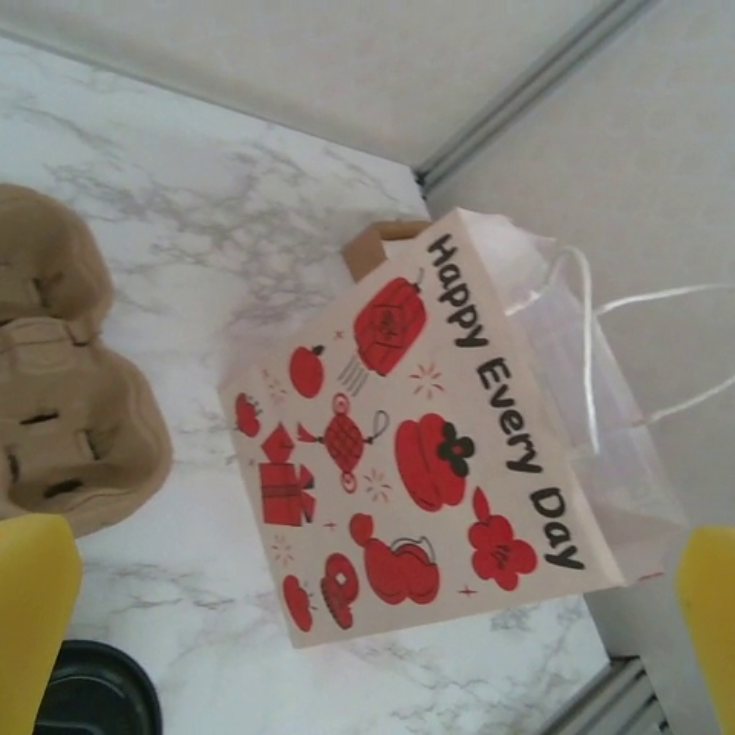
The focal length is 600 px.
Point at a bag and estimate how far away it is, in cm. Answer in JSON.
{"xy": [447, 455], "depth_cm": 34.0}
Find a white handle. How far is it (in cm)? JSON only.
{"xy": [703, 287], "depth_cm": 66.7}
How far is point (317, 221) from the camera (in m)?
0.680
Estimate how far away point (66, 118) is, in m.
0.511
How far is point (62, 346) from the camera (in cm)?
34.9
